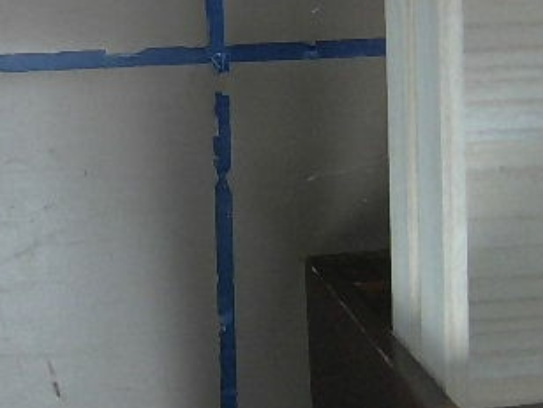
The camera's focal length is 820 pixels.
How much distance separates the camera from point (342, 196), in centimetres? Use a full sentence.
Point (342, 196) lies at roughly 48.7 cm from the camera.
How much distance separates the camera from point (469, 401), in centimetres? Use a full sentence.
Point (469, 401) lies at roughly 31.2 cm from the camera.
How much distance separates the camera from point (513, 75), in centimetres? Use a full sentence.
Point (513, 75) lies at roughly 36.8 cm from the camera.
How much distance separates the camera from point (66, 90), in centimetres? Use a full sentence.
Point (66, 90) lies at roughly 44.5 cm from the camera.
How much distance separates the camera from point (73, 371), in centimetres? Use a full sentence.
Point (73, 371) lies at roughly 48.2 cm from the camera.
